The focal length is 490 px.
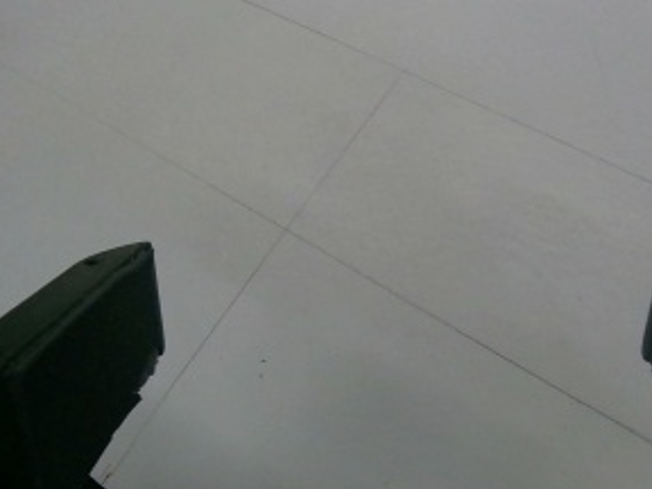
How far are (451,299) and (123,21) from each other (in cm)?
21.1

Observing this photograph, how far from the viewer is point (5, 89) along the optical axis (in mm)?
242

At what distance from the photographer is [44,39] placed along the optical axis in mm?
252

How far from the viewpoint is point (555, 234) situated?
0.609 feet

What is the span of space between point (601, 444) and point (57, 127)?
0.25 metres

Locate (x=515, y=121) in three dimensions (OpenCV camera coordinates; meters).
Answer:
(0.082, -0.053, 0.206)

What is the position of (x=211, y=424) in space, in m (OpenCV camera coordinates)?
(-0.039, 0.063, 0.174)

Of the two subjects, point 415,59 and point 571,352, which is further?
point 415,59

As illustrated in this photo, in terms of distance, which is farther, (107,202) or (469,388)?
(107,202)

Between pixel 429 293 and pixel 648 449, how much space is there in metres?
0.09

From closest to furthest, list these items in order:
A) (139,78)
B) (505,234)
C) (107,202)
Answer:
(505,234)
(107,202)
(139,78)

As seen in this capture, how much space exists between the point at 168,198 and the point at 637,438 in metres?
0.20

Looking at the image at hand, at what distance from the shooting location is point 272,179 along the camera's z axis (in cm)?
20.8

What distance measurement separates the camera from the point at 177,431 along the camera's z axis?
17.5cm

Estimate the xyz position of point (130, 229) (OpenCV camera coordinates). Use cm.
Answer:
(-8.0, -0.6, 20.6)

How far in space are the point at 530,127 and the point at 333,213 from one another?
0.09 meters

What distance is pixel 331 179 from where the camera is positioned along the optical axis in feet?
0.67

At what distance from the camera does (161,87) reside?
0.23 m

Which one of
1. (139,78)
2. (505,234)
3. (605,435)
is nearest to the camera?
(605,435)

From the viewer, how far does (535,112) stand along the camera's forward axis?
20.7cm

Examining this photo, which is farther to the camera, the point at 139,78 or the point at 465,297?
the point at 139,78

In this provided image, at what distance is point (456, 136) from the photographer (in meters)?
0.21
